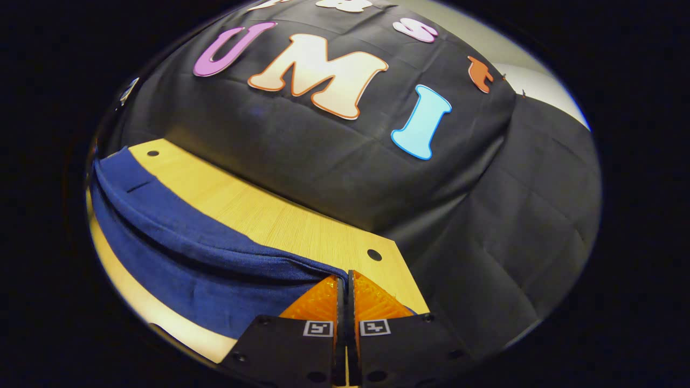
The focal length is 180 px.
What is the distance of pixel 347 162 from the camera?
0.507 m

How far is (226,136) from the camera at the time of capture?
0.384m

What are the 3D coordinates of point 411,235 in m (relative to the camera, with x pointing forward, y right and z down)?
(0.742, 0.301, 0.198)

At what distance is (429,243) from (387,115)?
0.707 m

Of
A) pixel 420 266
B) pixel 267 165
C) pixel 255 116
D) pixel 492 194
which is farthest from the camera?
pixel 420 266

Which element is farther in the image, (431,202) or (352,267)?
(431,202)

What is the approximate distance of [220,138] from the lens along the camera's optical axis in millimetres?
383

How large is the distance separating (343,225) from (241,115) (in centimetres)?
53.0

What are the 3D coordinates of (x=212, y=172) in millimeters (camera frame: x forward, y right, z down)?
(427, -429, -95)

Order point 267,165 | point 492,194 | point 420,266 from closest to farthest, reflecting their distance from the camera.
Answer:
point 267,165 < point 492,194 < point 420,266

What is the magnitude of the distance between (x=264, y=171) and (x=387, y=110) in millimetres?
427

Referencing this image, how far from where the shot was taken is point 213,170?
0.436 m

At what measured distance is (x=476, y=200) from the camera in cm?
66.6

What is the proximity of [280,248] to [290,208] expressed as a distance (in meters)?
0.197

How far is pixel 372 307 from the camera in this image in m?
0.082

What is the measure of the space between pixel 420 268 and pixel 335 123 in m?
0.881

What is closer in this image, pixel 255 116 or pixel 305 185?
pixel 255 116

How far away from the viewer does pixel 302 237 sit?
0.435 meters

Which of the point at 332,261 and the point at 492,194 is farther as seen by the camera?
the point at 492,194

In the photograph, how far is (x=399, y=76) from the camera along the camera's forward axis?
1.274 feet

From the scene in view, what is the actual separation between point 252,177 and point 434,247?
889 mm

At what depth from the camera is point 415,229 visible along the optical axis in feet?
2.396

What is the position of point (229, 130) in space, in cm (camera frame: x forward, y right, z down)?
(37.7, -33.7, -22.3)
